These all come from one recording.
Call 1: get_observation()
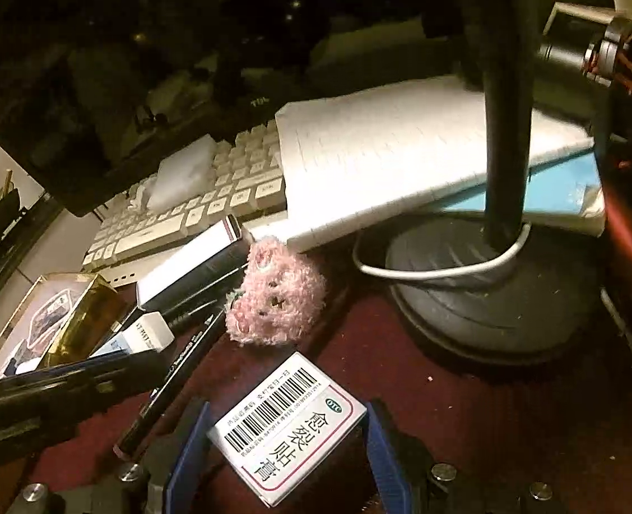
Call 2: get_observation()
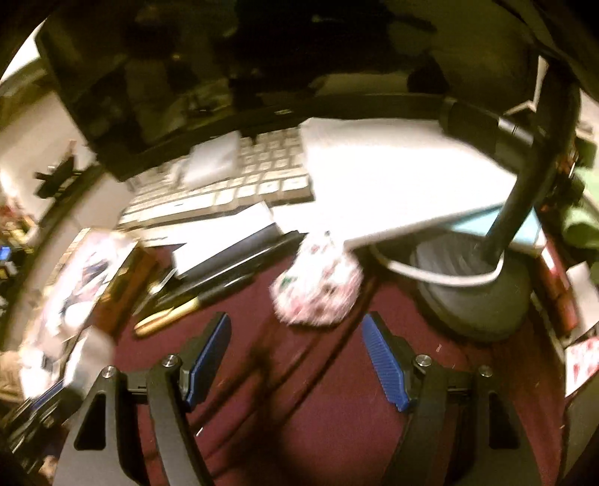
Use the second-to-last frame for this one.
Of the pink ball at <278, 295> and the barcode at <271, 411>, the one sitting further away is the pink ball.
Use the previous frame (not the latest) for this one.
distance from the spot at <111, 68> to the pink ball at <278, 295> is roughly 30.4 cm
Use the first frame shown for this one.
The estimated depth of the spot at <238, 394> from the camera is 16.5 cm.
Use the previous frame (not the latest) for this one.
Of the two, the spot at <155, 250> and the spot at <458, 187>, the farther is the spot at <155, 250>.
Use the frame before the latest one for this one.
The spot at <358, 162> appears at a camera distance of 19.9 cm.
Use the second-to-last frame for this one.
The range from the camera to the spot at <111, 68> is 27.0 cm.
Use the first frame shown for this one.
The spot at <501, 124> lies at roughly 9.8 cm from the camera.
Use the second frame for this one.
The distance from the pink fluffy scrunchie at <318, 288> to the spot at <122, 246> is 25.5 cm.
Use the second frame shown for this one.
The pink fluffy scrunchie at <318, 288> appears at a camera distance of 13.1 cm.
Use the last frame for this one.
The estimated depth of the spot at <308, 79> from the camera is 20.1 cm.
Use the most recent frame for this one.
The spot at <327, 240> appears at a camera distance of 13.8 cm.
